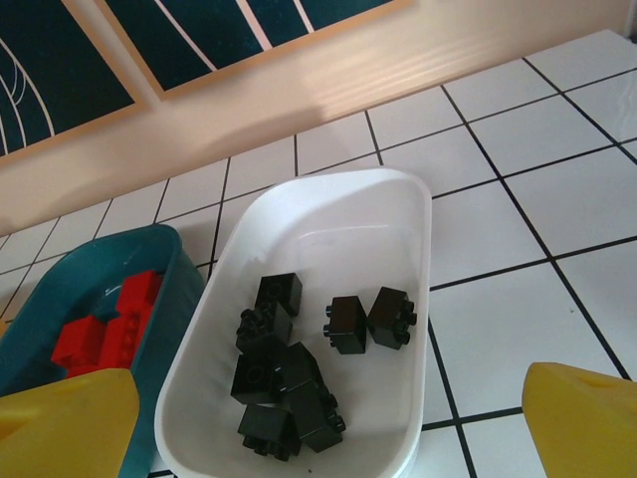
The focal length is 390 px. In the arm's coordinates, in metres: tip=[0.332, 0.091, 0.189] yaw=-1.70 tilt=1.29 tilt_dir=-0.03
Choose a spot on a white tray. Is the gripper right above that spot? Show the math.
White tray: pixel (328, 190)
Going straight down, the gripper lands: below the image
Offset right in the image ~ -0.032 m
Offset up in the image ~ 0.241 m
Image right, in the arm's axes = (cos(yaw), sin(yaw)) = (cos(-1.70), sin(-1.70)) = (-0.129, -0.992)
Image up, in the arm's axes = (-sin(yaw), cos(yaw)) = (0.992, -0.129)
Move = offset right * image right + offset up * image up = -0.032 * (-0.129, -0.992) + 0.241 * (0.992, -0.129) = (0.243, 0.001) m
New position = tip + move = (0.332, 0.091) + (0.243, 0.001) = (0.575, 0.092) m
Length of the move = sqrt(0.243**2 + 0.001**2) = 0.243 m
Lined up (within 0.02 m)? 0.243 >= 0.02, so no
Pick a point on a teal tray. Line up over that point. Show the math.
Teal tray: pixel (184, 270)
Going straight down, the gripper lands: below the image
Offset right in the image ~ -0.168 m
Offset up in the image ~ 0.190 m
Image right, in the arm's axes = (cos(yaw), sin(yaw)) = (cos(-1.70), sin(-1.70)) = (-0.129, -0.992)
Image up, in the arm's axes = (-sin(yaw), cos(yaw)) = (0.992, -0.129)
Move = offset right * image right + offset up * image up = -0.168 * (-0.129, -0.992) + 0.190 * (0.992, -0.129) = (0.210, 0.142) m
New position = tip + move = (0.332, 0.091) + (0.210, 0.142) = (0.542, 0.233) m
Length of the move = sqrt(0.210**2 + 0.142**2) = 0.254 m
Already lined up (within 0.02 m)? 0.254 >= 0.02, so no
